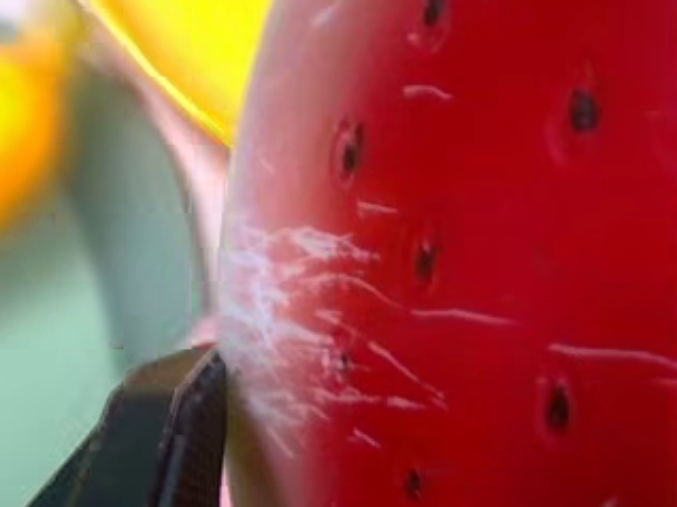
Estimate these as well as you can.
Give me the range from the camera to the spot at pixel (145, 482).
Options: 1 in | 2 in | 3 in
3 in
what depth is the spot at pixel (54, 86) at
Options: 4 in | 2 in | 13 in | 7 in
7 in
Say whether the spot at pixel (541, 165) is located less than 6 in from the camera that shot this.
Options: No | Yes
Yes
